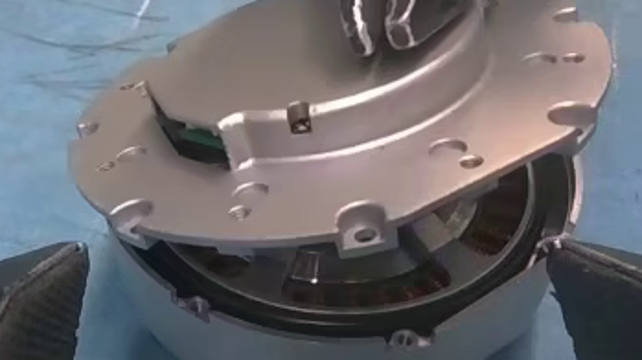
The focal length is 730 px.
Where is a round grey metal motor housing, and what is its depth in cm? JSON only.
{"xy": [330, 217], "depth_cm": 9.9}
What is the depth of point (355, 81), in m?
0.108
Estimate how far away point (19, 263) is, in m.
0.090
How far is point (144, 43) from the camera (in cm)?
23.1
